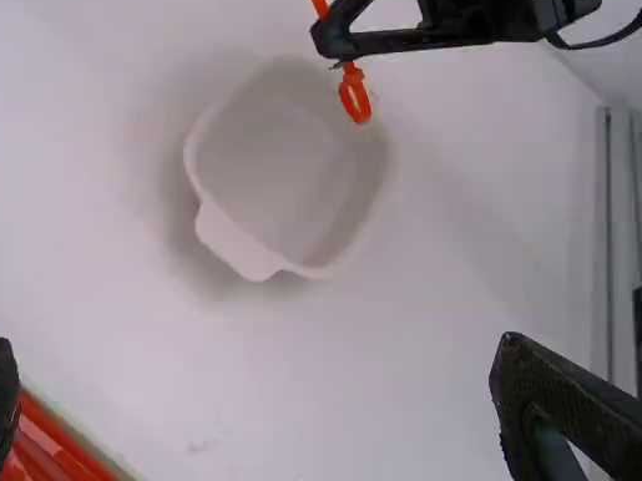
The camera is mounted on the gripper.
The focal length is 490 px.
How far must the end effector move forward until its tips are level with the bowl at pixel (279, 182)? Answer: Roughly 0.283m ahead of the tips.
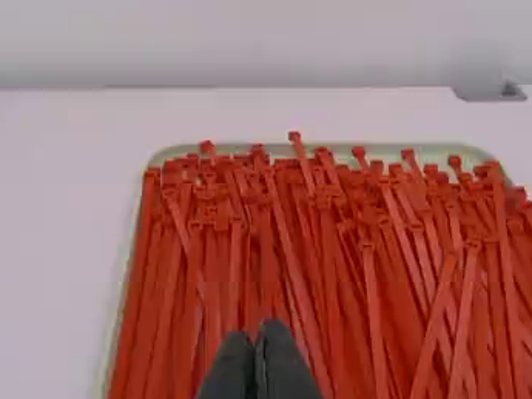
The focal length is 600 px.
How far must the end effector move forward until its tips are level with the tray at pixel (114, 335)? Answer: Roughly 0.170m ahead of the tips.
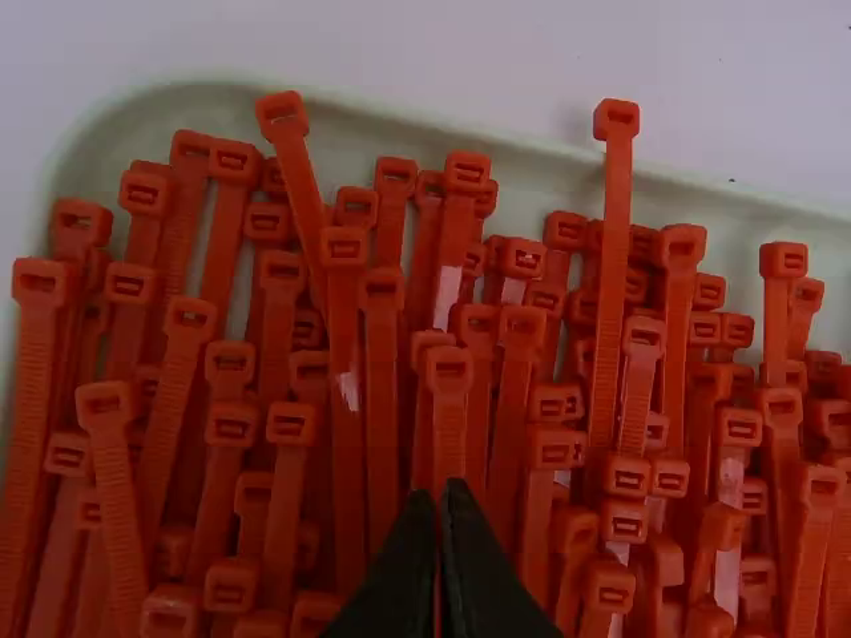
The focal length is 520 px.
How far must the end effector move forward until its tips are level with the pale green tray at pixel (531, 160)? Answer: Roughly 0.053m ahead of the tips.
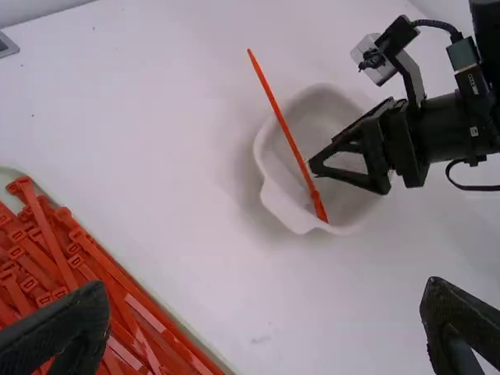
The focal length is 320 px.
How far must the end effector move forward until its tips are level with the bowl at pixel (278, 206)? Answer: Roughly 0.183m ahead of the tips.
